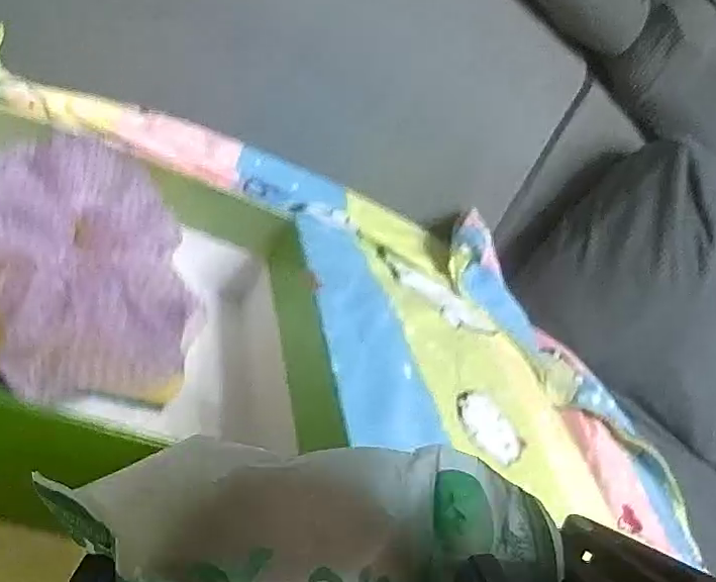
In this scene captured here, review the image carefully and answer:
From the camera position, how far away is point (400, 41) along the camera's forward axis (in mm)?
613

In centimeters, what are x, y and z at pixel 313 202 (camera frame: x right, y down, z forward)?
(-4.1, -8.5, 59.0)

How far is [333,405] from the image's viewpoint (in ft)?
0.84

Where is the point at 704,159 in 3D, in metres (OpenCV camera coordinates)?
(0.421, -0.176, 0.667)

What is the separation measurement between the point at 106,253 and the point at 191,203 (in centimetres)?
13.3

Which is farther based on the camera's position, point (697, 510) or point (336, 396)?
point (697, 510)

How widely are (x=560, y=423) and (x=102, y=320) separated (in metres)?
0.50

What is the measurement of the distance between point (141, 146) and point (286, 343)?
28.5cm

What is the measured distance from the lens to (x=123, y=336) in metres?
0.21

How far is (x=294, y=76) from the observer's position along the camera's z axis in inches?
23.27

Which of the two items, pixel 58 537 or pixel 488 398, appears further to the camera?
pixel 488 398

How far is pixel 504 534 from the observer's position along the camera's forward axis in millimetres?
119

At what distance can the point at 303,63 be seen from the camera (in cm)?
58.8

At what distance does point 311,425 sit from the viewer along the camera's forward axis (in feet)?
0.87

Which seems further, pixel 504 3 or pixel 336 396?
pixel 504 3

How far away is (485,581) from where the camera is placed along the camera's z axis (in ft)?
0.32

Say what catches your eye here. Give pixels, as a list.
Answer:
- purple mesh puff (72, 280)

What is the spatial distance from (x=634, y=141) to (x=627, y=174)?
0.13 m
